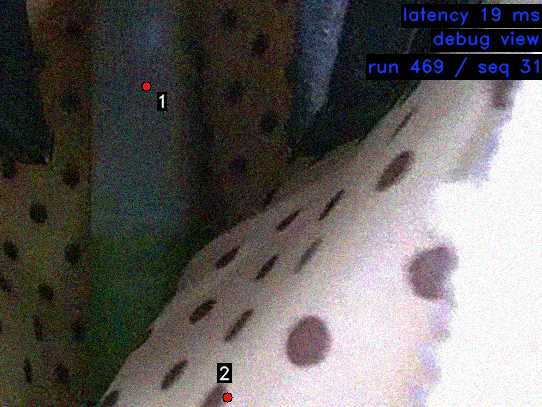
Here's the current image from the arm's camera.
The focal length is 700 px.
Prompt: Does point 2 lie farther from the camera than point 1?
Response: No

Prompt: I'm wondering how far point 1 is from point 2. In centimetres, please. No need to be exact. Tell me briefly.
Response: The straight-line distance between point 2 and point 1 is 7 cm.

